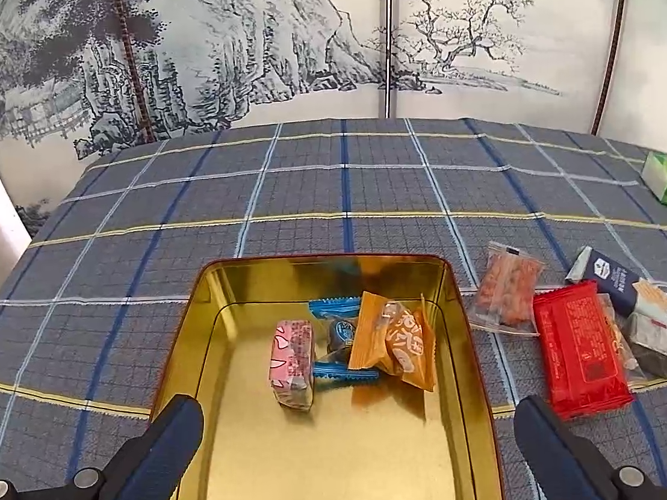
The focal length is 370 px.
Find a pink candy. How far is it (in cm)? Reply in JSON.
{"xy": [291, 364], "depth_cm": 21.5}
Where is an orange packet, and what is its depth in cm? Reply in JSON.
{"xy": [393, 343], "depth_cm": 22.3}
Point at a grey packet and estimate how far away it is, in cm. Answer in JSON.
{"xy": [654, 343], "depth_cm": 22.3}
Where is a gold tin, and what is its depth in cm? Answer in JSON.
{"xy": [242, 424], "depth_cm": 22.0}
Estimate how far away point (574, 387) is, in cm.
21.4
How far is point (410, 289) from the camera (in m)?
0.277
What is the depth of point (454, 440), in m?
0.211
